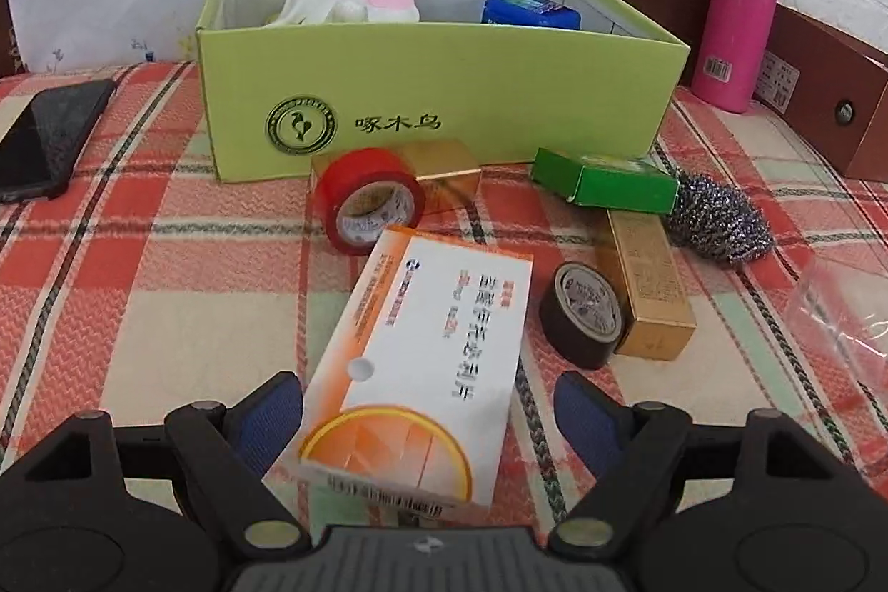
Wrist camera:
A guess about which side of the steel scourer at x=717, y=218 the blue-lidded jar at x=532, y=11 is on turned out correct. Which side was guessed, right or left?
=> left
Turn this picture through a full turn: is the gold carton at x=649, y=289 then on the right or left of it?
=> right
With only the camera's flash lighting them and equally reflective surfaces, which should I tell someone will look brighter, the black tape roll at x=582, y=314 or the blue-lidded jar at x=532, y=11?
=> the black tape roll
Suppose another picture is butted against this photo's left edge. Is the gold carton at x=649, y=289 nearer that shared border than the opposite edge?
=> no
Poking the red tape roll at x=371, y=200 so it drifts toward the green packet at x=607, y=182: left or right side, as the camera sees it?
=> left
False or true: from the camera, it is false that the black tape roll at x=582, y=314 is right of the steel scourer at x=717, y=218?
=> true
